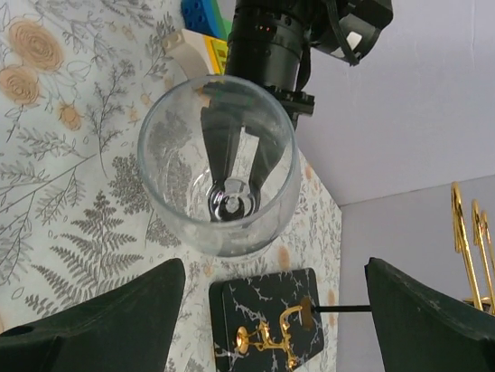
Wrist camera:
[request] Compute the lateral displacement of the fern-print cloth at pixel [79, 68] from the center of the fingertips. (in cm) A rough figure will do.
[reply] 17 centimeters left
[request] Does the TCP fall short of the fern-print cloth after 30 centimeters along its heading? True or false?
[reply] false
